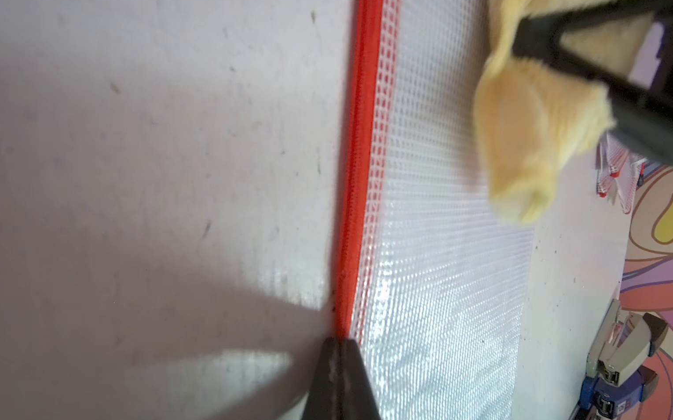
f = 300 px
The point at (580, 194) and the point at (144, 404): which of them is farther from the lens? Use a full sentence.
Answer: Of the point at (580, 194) and the point at (144, 404), the one farther from the camera is the point at (580, 194).
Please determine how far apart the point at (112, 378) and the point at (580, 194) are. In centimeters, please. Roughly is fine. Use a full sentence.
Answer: From the point at (112, 378) to the point at (580, 194) it is 34 cm.
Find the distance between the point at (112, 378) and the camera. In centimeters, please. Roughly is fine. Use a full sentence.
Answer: In camera coordinates, the point at (112, 378) has a depth of 6 cm.
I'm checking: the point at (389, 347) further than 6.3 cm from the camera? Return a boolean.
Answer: true
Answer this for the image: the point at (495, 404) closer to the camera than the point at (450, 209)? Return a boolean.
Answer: false
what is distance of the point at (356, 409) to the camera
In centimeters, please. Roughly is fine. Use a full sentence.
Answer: From where the picture was taken, the point at (356, 409) is about 7 cm away.
